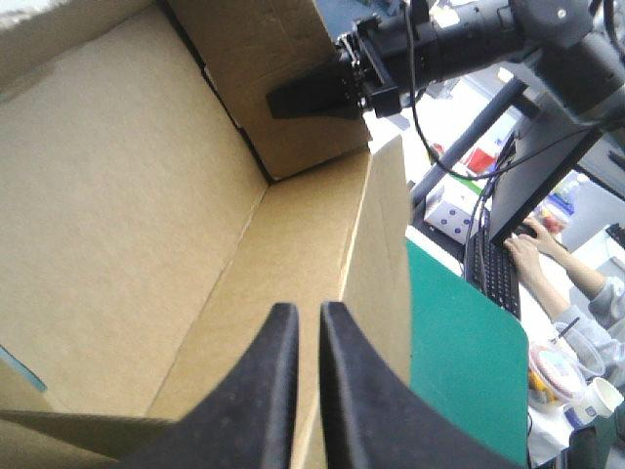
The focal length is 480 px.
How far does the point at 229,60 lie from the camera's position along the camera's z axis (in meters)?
0.368

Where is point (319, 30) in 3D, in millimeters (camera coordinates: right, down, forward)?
(8, -128, 345)

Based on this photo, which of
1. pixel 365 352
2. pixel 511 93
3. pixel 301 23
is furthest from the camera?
pixel 511 93

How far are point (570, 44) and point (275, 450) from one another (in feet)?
1.357

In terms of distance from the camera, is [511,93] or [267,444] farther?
[511,93]

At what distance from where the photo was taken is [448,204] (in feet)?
3.293

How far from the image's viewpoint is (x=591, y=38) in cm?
38.3

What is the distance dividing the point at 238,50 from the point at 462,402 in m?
0.472

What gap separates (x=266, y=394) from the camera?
0.077m

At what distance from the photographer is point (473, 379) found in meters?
0.619

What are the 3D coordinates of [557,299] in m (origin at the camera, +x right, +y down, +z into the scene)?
(0.504, 0.181, 0.989)

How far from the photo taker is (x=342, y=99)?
362 millimetres

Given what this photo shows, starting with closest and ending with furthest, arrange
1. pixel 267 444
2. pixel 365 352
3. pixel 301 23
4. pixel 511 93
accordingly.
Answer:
pixel 267 444 < pixel 365 352 < pixel 301 23 < pixel 511 93

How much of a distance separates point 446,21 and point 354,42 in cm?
7.5

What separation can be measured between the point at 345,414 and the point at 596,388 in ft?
2.987

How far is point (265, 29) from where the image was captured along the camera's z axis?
1.148ft

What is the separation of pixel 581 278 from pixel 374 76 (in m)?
1.087

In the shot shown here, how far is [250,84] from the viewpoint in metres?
0.376

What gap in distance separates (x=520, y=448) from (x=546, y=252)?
0.794 m

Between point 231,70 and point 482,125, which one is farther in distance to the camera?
point 482,125

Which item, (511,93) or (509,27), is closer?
(509,27)

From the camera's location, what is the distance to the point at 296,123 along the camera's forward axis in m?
0.388

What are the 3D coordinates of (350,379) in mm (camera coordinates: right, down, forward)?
(7, 29, 82)
